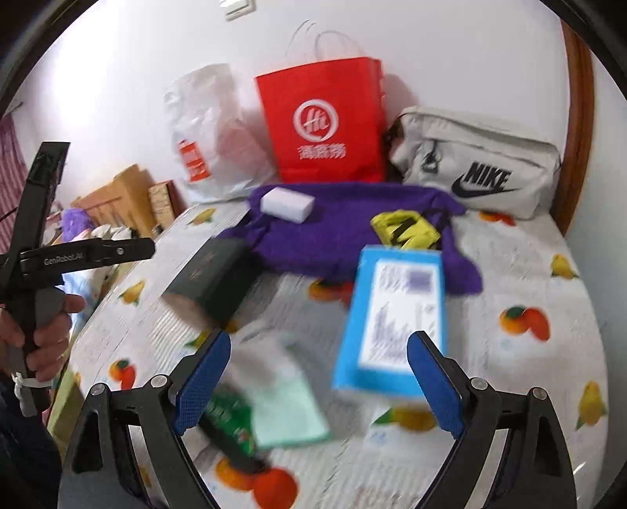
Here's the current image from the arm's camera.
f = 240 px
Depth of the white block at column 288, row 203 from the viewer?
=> 15.9 inches
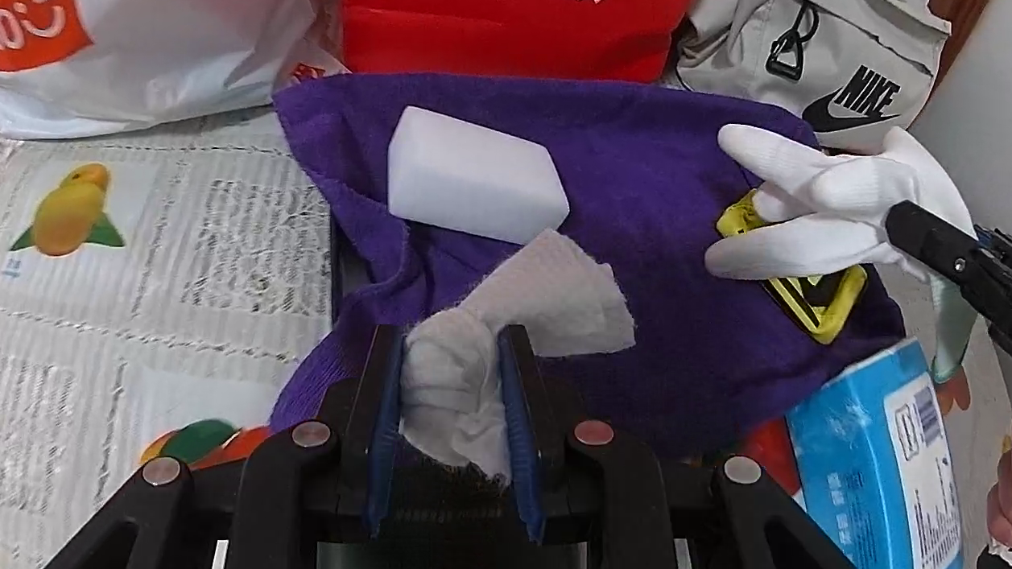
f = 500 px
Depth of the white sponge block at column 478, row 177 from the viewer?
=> 8.8 inches
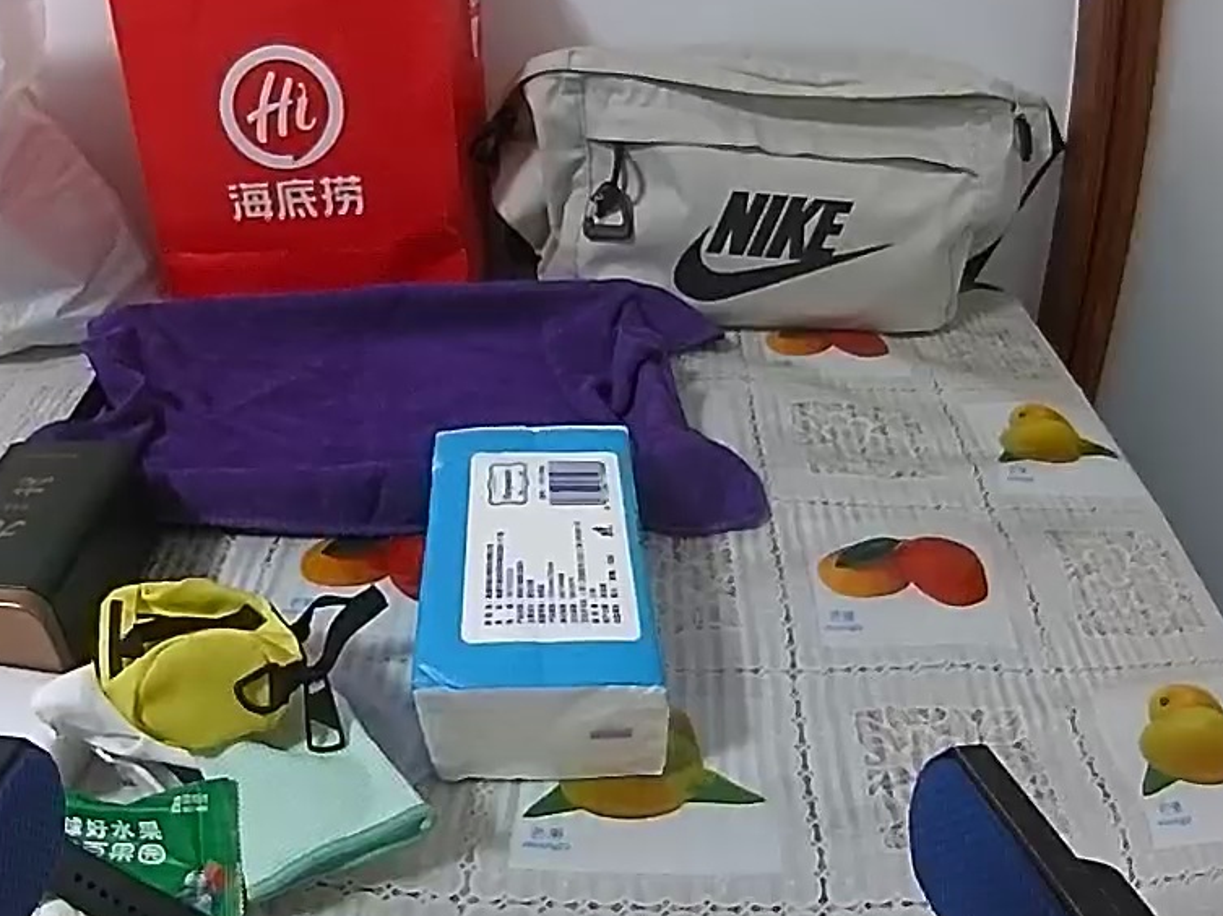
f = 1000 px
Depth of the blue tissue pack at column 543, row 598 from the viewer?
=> 14.5 inches
